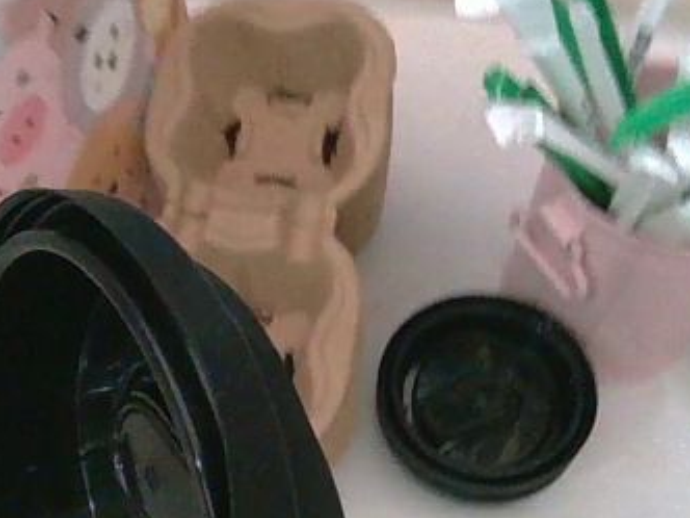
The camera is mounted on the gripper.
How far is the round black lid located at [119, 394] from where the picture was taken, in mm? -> 140 mm.
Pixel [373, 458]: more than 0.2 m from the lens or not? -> Yes.
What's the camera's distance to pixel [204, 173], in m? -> 0.380 m.
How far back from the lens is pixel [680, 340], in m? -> 0.375 m.
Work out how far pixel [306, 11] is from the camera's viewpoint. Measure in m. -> 0.375 m.
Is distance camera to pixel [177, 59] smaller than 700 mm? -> Yes.
